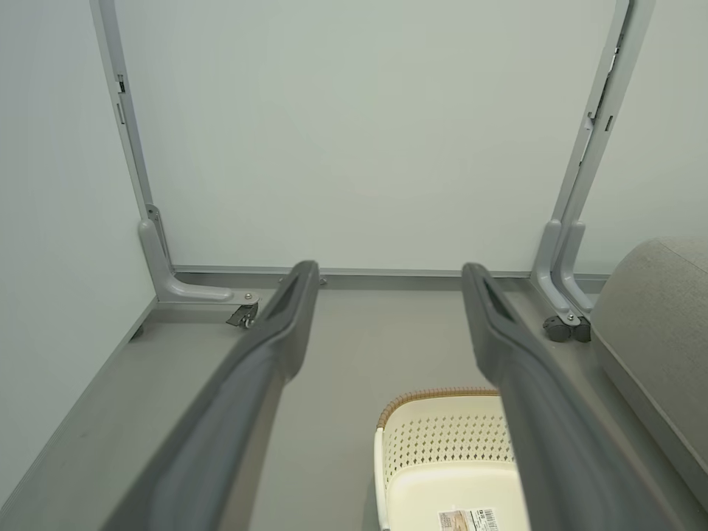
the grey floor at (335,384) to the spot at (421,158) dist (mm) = 507
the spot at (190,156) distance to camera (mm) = 765
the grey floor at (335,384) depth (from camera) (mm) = 712
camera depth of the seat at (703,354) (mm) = 460
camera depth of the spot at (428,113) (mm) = 736
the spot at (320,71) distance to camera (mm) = 690
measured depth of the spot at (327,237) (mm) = 875
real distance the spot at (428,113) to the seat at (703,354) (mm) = 619
